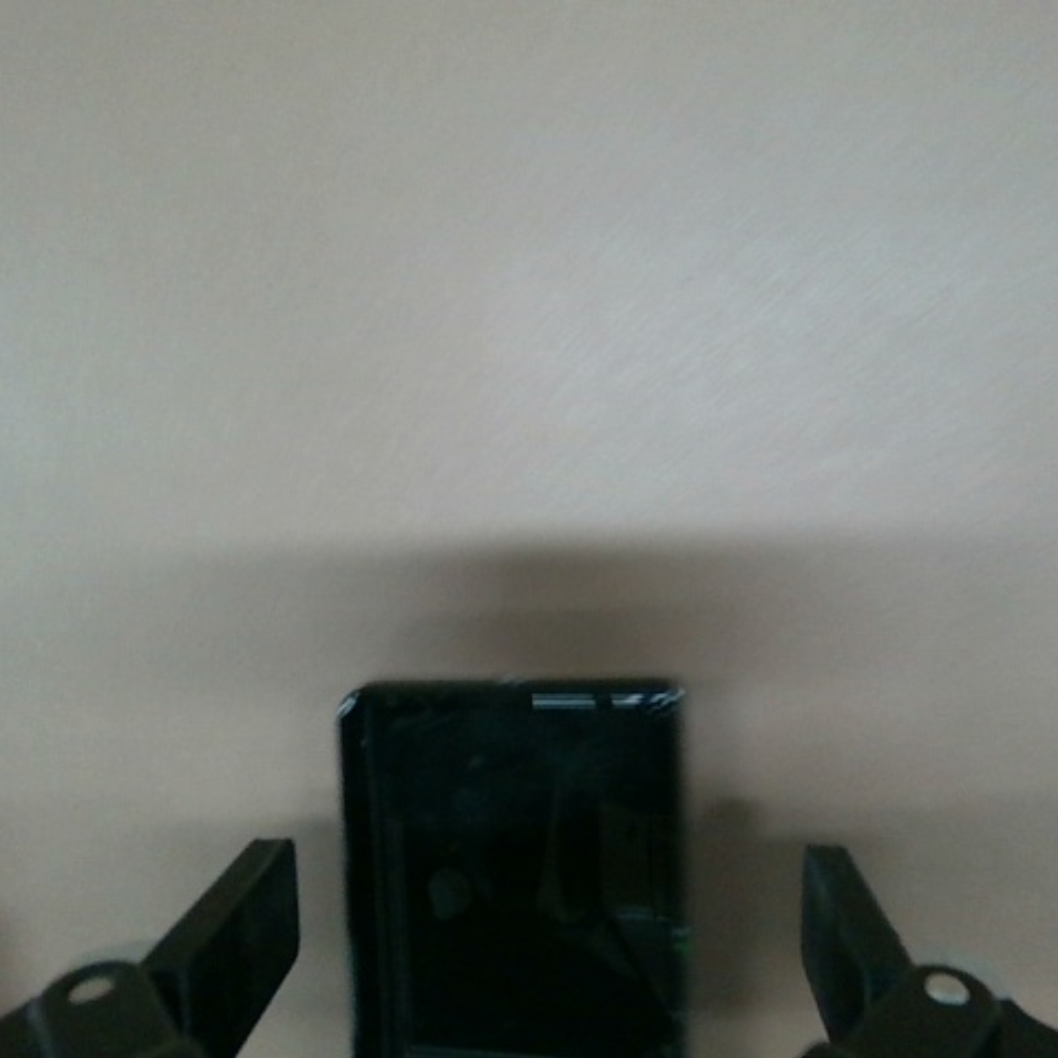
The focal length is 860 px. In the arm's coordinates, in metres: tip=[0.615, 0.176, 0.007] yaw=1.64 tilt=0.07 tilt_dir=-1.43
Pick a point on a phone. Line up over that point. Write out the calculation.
Phone: at (517, 911)
Where the gripper would land: (556, 848)
Gap right in the image ≈ -0.008 m
Gap up in the image ≈ -0.013 m
Image right, in the arm's axes = (cos(yaw), sin(yaw)) = (cos(1.64), sin(1.64)) = (-0.069, 0.998)
Image up, in the arm's axes = (-sin(yaw), cos(yaw)) = (-0.998, -0.069)
Move = gap right · image right + gap up · image up = -0.008 · (-0.069, 0.998) + (-0.013) · (-0.998, -0.069) = (0.014, -0.007) m
Goal = tip + move = (0.615, 0.176) + (0.014, -0.007) = (0.629, 0.169) m
Length of the move = √(0.014² + (-0.007)²) = 0.016 m
Lined up before the move (within 0.02 m)? 0.016 < 0.02, so yes
